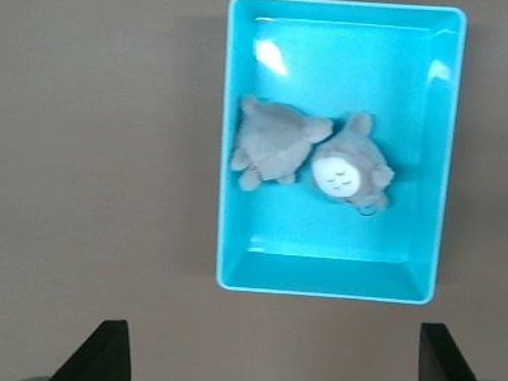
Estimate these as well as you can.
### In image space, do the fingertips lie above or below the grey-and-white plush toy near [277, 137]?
below

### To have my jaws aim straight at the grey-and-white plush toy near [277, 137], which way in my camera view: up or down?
up

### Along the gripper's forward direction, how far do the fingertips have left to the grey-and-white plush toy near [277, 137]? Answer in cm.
39.8

